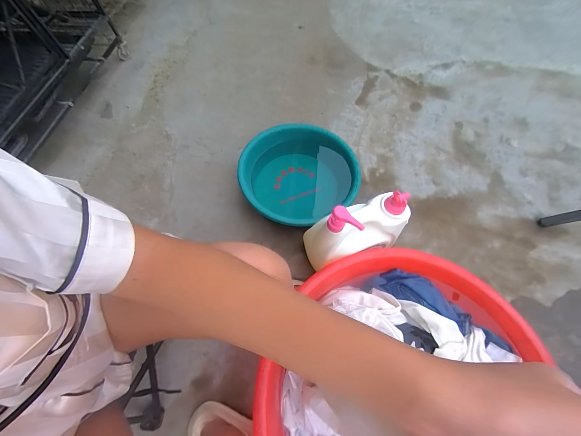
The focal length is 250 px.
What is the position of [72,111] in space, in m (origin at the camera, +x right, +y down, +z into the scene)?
(-0.902, -0.442, 1.034)

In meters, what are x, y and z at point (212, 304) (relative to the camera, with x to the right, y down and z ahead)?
(-0.059, 0.064, 0.187)

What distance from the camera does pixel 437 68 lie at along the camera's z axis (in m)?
1.18

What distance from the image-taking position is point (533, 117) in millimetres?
1067

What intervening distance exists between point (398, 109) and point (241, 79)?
0.70 m

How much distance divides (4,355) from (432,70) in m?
1.54

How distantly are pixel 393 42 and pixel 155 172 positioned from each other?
1.29 metres

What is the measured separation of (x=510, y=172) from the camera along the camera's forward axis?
925mm

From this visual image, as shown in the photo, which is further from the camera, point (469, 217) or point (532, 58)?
point (532, 58)

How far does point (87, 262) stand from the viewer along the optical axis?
0.17 meters

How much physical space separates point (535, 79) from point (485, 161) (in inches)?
24.72

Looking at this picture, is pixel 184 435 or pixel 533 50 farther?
pixel 533 50

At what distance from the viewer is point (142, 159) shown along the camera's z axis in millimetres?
923

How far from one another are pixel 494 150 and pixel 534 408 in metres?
1.14

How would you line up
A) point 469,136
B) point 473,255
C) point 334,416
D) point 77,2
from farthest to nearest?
1. point 77,2
2. point 469,136
3. point 473,255
4. point 334,416

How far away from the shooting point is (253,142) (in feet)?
2.59

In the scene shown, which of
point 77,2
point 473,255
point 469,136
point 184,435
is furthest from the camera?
point 77,2

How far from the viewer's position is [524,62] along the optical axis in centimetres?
122.7

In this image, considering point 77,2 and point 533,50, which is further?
point 533,50

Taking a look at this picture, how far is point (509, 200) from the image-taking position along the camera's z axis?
2.846 feet

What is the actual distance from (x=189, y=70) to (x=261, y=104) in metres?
0.44

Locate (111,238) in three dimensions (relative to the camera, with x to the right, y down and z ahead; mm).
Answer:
(-130, 14, 181)

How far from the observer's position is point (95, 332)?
30.4cm
